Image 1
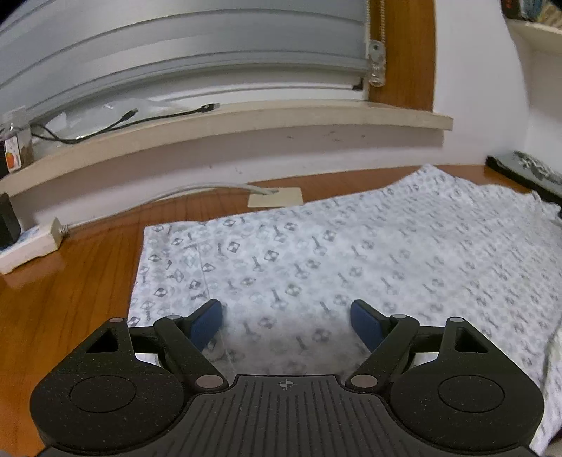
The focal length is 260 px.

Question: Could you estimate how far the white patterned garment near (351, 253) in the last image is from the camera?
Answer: 22.3 cm

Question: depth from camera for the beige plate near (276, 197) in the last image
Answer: 33.1 cm

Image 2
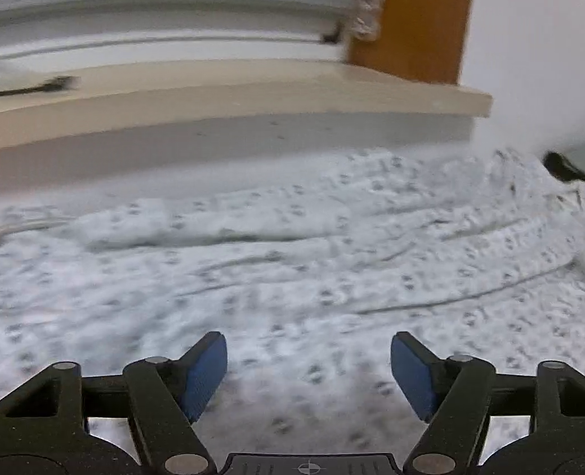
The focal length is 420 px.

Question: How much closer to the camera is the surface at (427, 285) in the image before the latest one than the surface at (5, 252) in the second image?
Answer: 6.1 cm

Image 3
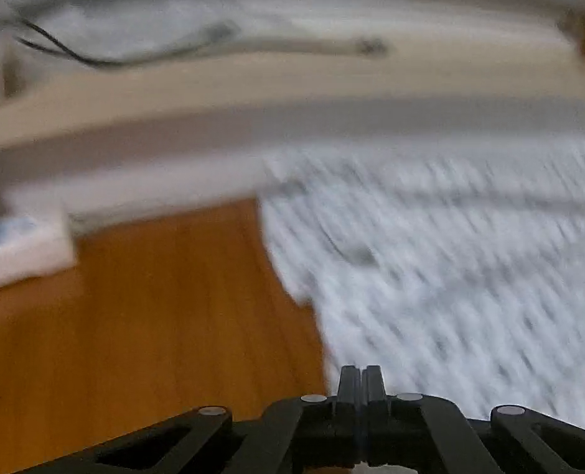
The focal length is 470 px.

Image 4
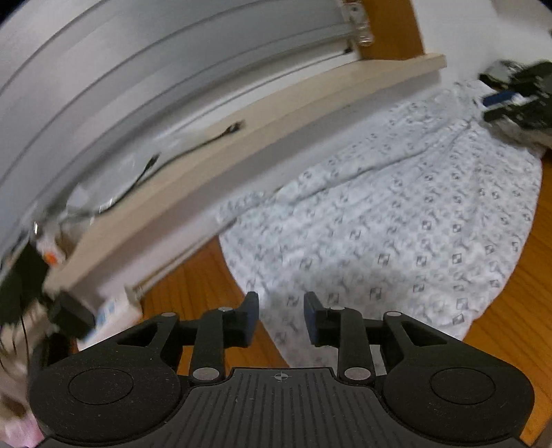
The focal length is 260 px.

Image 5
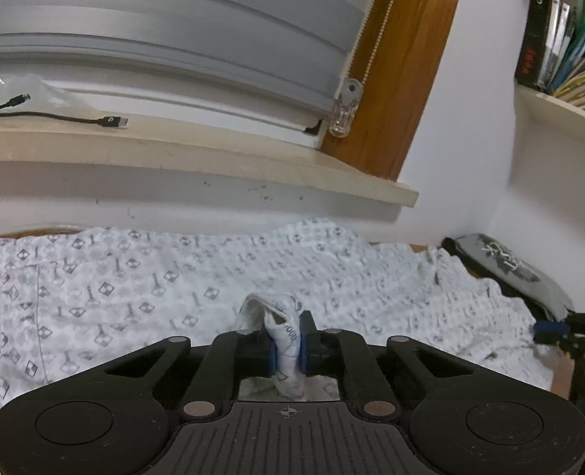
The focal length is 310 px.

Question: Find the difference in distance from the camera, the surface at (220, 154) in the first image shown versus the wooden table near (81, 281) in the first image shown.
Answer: 13.9 cm

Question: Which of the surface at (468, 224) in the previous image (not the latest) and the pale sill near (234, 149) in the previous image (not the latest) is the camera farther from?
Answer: the pale sill near (234, 149) in the previous image (not the latest)

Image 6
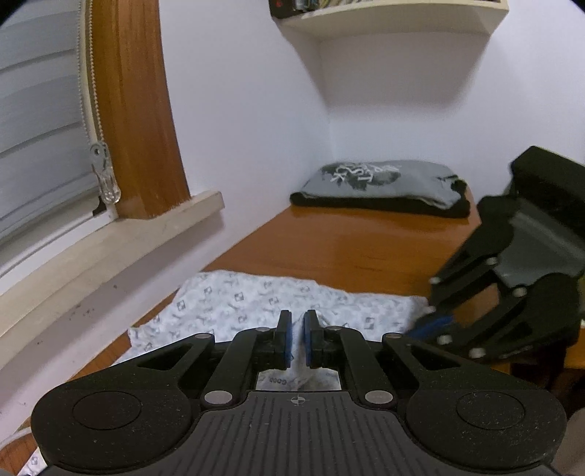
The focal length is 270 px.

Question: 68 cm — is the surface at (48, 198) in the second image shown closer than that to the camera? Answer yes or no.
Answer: yes

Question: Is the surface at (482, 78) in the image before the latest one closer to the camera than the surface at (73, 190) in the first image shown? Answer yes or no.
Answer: no

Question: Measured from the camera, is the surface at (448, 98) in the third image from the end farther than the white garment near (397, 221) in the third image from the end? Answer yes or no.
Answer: yes

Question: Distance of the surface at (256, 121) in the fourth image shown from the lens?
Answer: 30.1 cm

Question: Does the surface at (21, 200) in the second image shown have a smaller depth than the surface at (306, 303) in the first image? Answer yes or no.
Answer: no

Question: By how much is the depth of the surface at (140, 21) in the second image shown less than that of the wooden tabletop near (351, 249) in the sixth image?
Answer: 8.2 cm

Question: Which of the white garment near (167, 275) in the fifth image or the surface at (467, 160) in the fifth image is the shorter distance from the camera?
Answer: the white garment near (167, 275) in the fifth image

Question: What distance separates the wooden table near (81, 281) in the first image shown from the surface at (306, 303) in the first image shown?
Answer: 21.7 cm

